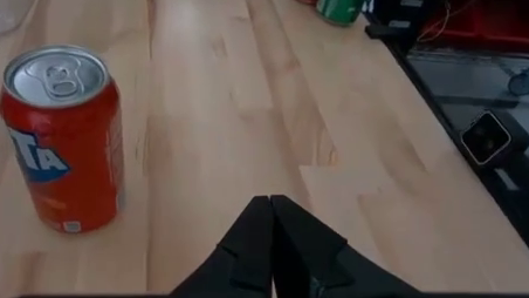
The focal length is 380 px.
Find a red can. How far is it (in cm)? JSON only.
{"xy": [63, 140], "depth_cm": 20.8}
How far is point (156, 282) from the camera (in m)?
0.263
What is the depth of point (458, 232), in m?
0.337
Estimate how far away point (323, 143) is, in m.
0.387
